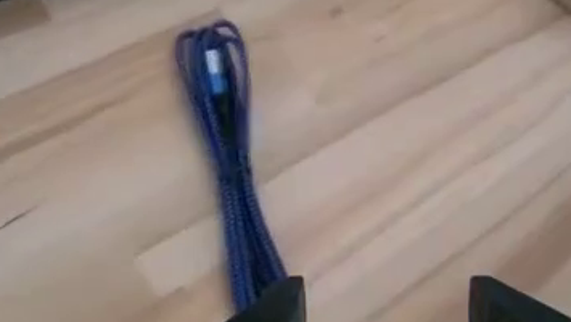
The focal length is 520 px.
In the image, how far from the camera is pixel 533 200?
0.323m

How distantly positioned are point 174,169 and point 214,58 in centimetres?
6.0

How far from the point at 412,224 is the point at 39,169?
191mm

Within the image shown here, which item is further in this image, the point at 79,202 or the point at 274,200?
the point at 274,200

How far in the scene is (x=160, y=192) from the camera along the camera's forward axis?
0.258 m

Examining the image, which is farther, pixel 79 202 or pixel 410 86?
pixel 410 86

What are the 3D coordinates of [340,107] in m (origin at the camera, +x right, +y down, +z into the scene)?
(0.032, -0.030, 0.300)

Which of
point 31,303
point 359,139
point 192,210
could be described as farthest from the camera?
point 359,139

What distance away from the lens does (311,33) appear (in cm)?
30.8

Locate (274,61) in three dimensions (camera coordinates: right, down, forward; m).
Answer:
(-0.005, -0.054, 0.295)

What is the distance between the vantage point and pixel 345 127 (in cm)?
29.7

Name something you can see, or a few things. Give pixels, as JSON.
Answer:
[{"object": "blue USB cable", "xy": [227, 160]}]

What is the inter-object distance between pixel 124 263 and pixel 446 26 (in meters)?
0.243

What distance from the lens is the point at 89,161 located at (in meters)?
0.253

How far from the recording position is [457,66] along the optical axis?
0.333 meters

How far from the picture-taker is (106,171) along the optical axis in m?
0.254

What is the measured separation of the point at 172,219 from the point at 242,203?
34 mm

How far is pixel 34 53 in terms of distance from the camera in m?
0.260
